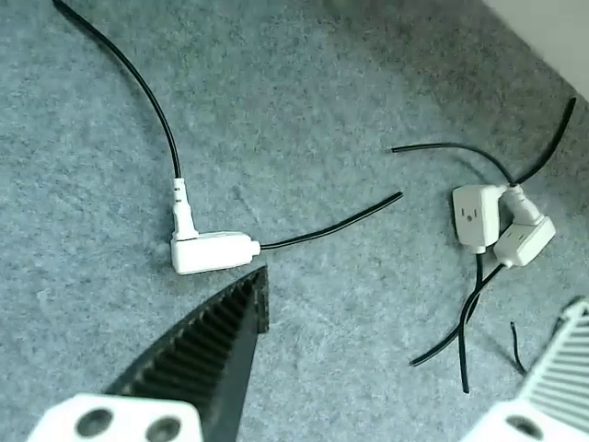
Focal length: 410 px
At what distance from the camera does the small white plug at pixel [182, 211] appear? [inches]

about 10.3 inches

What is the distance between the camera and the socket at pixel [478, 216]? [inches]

about 13.8 inches

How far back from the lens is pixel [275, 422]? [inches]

about 12.3 inches

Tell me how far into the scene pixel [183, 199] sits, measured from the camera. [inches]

about 10.4 inches

